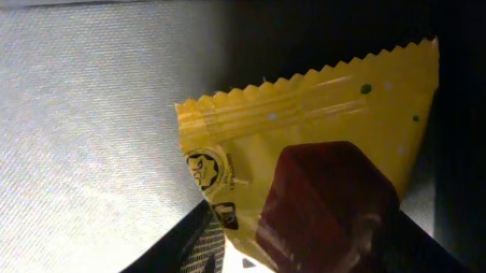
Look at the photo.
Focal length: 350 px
From the viewpoint of this photo, the yellow packet at pixel (315, 127) is 7.5 centimetres away.
I need to move sideways to line up with the yellow packet at pixel (315, 127), and the move is 0.6 centimetres right.
In the end effector frame, the vertical misalignment between the approach axis and the yellow packet at pixel (315, 127) is 3.4 centimetres up.
